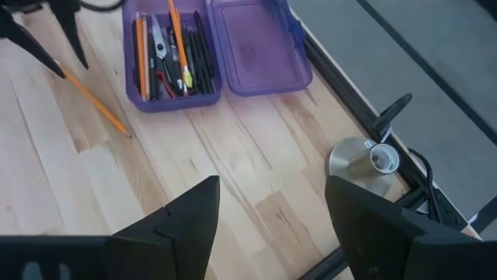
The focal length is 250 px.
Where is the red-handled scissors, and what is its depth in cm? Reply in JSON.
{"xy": [157, 42], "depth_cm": 42.4}
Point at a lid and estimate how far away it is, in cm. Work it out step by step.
Position in the image: (256, 47)
Edge pixels: (222, 52), (295, 36)
Size in the image = sqrt((295 - 222)**2 + (52 - 36)**2) = 75 px
Real size ~ 13.2 cm
Depth = focal length * real size / size in the image = 250 * 13.2 / 75 = 44.0 cm
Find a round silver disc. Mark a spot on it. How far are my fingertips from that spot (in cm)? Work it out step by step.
Where the fingertips would meet: at (274, 184), depth ~ 10.9 cm
Round silver disc: at (359, 159), depth ~ 34.5 cm
Ahead = object depth - fingertip depth = 34.5 - 10.9 = 23.6 cm
Right of the fingertips ~ 13.8 cm
Down from the fingertips ~ 0.6 cm
Distance = sqrt(ahead**2 + right**2 + down**2) = sqrt(23.6**2 + 13.8**2 + 0.6**2) = 27.3 cm
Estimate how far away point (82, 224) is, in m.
0.314
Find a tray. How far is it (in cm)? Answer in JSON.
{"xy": [172, 102], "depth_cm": 35.6}
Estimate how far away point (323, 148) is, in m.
0.396
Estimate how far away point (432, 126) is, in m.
1.477
